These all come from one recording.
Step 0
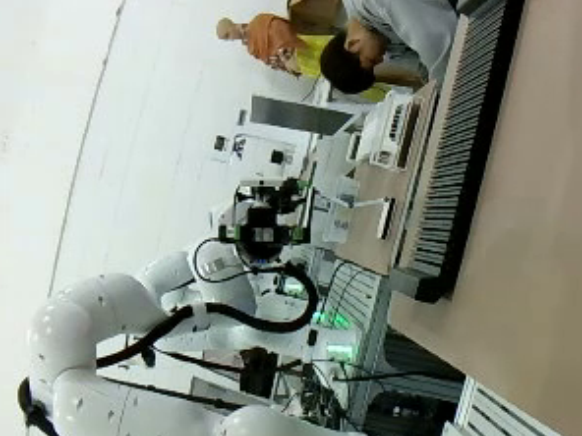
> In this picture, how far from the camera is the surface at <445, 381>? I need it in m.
2.10 meters
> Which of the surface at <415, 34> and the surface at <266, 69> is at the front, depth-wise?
the surface at <415, 34>
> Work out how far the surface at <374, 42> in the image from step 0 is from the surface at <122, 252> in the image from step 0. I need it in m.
3.36 meters
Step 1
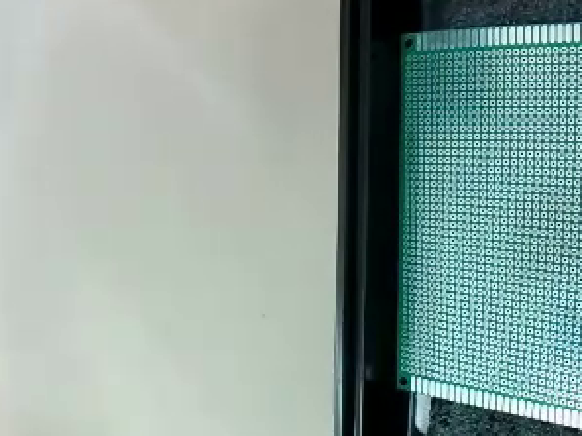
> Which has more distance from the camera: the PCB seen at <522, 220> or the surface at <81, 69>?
the surface at <81, 69>
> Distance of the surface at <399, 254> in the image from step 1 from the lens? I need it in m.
0.23 meters
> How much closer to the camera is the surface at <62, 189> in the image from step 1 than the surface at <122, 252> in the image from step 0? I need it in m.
5.02 meters
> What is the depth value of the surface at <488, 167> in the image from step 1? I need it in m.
0.21 meters
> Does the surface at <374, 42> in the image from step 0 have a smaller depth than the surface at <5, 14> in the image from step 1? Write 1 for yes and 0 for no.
0
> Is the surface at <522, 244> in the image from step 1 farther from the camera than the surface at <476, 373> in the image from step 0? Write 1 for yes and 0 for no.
0
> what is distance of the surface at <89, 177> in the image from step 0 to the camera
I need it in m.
5.33 meters
